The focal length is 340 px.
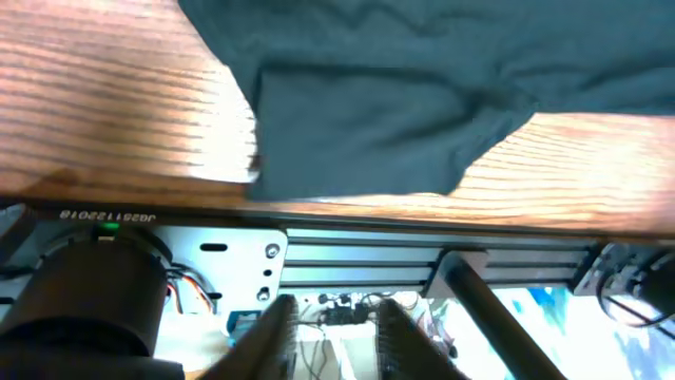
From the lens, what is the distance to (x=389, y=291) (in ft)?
0.937

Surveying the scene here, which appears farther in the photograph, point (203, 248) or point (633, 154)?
point (633, 154)

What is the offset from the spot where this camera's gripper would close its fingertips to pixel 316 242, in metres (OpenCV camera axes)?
(-0.015, 0.002, 0.147)

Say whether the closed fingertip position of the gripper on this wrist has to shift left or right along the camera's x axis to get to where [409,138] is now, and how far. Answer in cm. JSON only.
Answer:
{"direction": "right", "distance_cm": 4.8}

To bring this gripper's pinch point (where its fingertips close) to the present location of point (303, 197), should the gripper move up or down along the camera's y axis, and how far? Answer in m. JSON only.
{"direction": "up", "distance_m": 0.029}

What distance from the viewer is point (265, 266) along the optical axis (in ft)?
0.747

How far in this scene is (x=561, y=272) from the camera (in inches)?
13.22

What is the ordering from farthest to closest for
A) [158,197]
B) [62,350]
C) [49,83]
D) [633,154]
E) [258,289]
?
[633,154] > [258,289] > [158,197] > [49,83] > [62,350]

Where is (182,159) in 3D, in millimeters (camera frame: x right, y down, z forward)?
(-94, -19, 206)

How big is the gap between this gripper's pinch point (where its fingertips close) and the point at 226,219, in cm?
13.5

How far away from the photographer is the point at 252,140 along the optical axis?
8.29 inches

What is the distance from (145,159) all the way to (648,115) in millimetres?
378

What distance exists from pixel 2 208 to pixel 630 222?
0.506 meters

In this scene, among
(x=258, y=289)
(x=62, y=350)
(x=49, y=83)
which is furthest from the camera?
(x=258, y=289)

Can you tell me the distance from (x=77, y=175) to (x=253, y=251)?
11.0cm

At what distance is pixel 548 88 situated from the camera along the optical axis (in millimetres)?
243

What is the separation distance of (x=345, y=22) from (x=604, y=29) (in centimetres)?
18.5

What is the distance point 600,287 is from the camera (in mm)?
348

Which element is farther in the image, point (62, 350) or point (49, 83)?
point (49, 83)

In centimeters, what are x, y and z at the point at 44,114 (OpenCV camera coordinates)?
(-15.3, -4.0, 17.6)

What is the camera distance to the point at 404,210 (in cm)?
26.8

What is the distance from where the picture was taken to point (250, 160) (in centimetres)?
21.7

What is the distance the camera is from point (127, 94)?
18.1cm

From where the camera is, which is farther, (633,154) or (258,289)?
(633,154)

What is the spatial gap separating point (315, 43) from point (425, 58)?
0.069 metres

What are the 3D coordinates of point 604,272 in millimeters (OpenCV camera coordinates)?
(267, 82, 340)

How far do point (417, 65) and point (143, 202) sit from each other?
7.45 inches
